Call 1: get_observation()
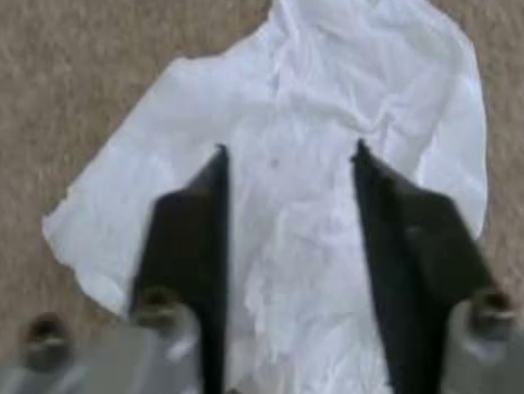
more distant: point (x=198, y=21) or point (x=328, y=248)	point (x=198, y=21)
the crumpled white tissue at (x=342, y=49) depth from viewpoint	0.171 meters
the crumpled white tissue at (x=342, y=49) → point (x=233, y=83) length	0.035 meters
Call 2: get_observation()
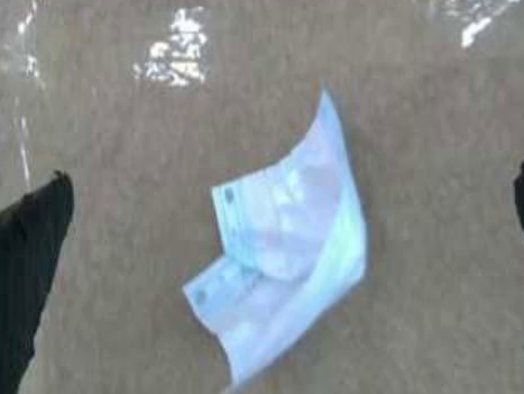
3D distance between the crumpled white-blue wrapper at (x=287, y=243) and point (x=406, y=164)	0.080 meters
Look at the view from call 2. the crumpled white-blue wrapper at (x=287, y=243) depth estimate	0.320 meters
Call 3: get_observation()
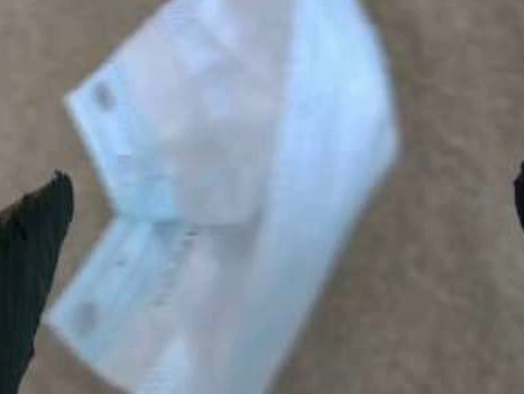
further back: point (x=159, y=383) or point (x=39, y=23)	point (x=39, y=23)
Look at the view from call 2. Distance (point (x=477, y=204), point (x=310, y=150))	0.100 meters
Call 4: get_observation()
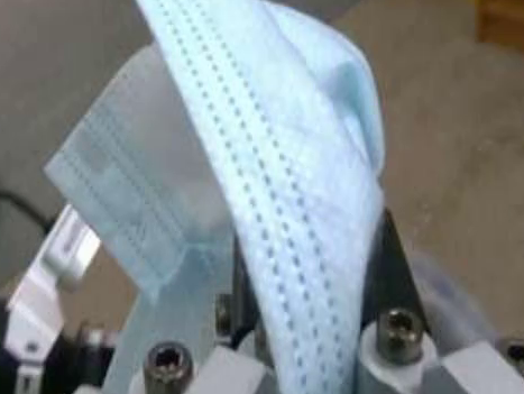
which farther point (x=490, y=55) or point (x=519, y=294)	point (x=490, y=55)
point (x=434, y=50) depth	1.284 meters
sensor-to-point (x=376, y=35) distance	1.378 meters
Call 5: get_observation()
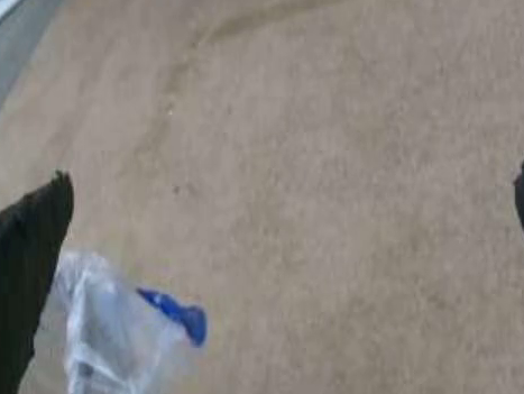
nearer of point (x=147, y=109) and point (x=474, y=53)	point (x=474, y=53)
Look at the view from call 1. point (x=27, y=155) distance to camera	0.160 meters
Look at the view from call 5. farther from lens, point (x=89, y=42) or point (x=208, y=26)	point (x=89, y=42)
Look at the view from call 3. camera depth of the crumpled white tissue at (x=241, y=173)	0.156 meters
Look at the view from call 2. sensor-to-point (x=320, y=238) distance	0.314 meters
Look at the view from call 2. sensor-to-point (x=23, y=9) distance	0.381 meters
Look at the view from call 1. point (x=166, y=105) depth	0.162 meters
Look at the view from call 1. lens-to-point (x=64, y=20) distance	0.167 meters
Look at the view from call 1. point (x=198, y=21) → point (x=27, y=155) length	0.060 meters
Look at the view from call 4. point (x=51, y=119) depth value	1.415 meters
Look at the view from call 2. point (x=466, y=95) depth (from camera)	0.327 meters
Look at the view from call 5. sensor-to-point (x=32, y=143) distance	1.127 meters
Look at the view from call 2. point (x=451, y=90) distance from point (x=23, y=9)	0.289 meters
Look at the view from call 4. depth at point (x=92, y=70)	1.549 meters
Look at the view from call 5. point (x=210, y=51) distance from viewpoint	1.008 meters
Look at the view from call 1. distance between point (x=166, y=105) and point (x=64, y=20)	0.039 meters
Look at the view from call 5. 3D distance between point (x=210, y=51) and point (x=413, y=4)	0.369 meters
